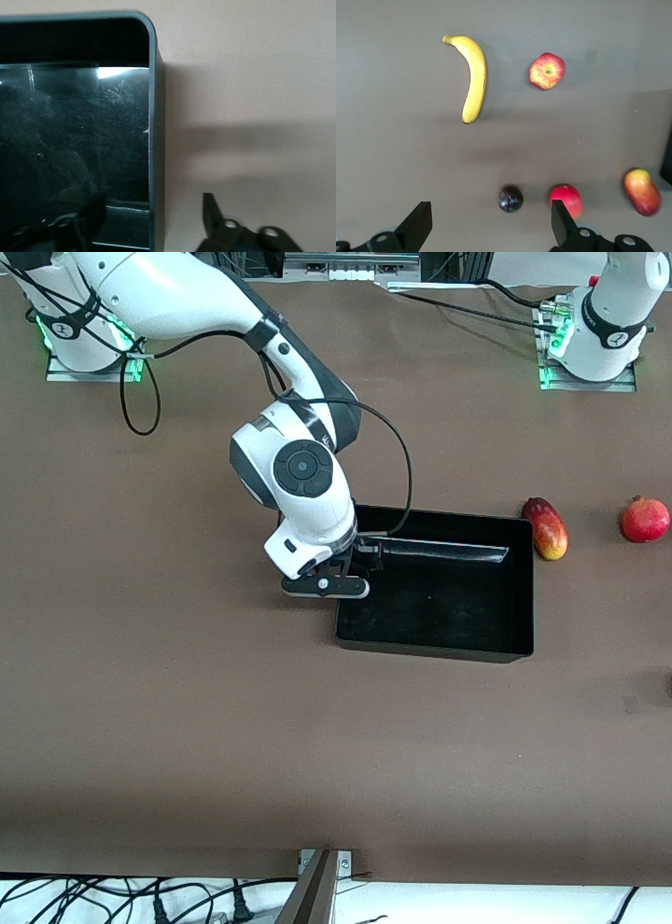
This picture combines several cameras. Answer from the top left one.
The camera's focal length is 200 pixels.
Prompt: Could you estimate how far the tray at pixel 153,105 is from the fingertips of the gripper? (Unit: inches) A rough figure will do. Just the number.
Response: 3

